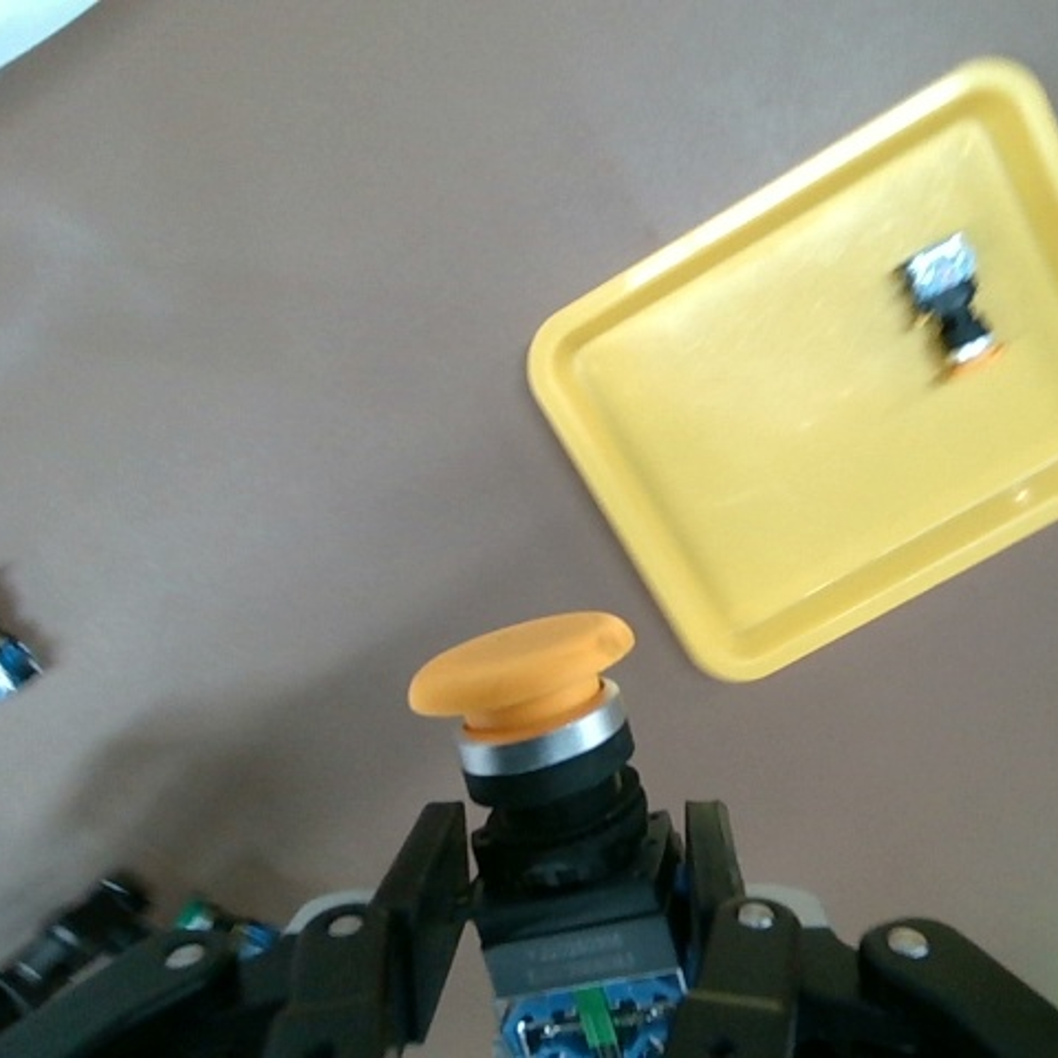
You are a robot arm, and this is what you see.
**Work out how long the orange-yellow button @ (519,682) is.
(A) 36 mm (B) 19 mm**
(A) 36 mm

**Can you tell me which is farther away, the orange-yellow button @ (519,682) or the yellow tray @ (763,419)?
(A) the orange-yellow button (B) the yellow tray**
(B) the yellow tray

